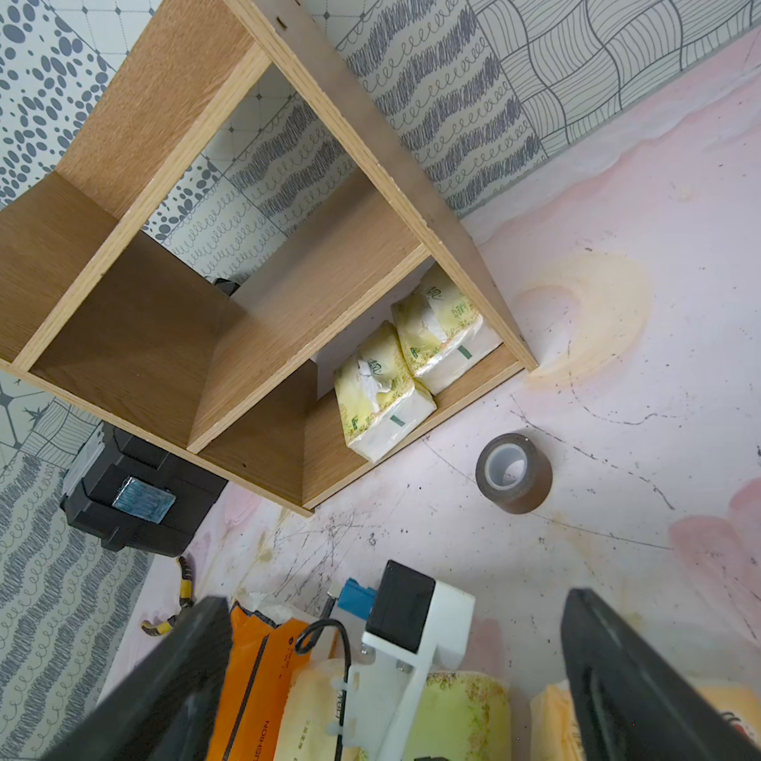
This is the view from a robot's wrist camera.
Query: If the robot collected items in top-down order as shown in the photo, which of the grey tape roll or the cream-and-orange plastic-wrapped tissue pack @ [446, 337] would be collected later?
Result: The grey tape roll.
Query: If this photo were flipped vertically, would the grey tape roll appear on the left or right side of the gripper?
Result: Right.
